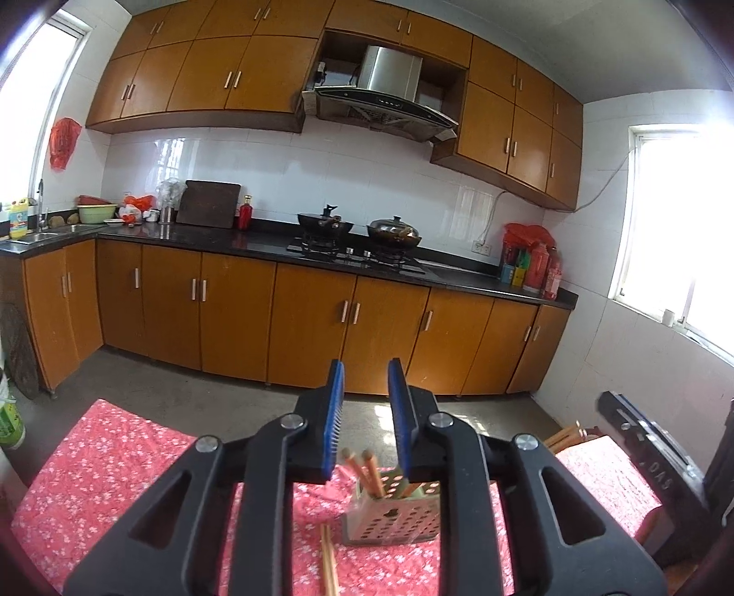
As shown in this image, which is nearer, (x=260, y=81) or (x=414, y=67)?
(x=260, y=81)

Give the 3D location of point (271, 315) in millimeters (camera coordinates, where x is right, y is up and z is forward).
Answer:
(-452, -76, 1303)

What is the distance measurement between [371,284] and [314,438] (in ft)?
4.148

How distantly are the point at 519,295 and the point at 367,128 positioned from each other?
142.6 cm

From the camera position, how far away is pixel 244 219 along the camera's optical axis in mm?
1586

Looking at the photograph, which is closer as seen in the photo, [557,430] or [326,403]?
[326,403]

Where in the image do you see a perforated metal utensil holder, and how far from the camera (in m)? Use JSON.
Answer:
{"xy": [390, 521], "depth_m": 0.230}

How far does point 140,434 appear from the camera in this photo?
30.1 cm

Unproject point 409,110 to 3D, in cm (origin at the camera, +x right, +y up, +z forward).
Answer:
(22.6, 97.7, 121.4)

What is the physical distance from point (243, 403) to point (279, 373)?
25.3 cm

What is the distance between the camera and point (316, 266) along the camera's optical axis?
4.158 feet

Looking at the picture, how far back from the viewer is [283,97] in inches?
45.45

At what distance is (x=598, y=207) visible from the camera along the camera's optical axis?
4.595 feet

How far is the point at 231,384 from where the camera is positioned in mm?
1387

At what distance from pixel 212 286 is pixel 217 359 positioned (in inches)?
15.92

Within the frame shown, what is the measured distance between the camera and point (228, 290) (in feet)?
4.029

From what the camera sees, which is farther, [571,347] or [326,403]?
[571,347]

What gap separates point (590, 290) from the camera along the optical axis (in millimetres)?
1474

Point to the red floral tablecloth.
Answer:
(106,477)
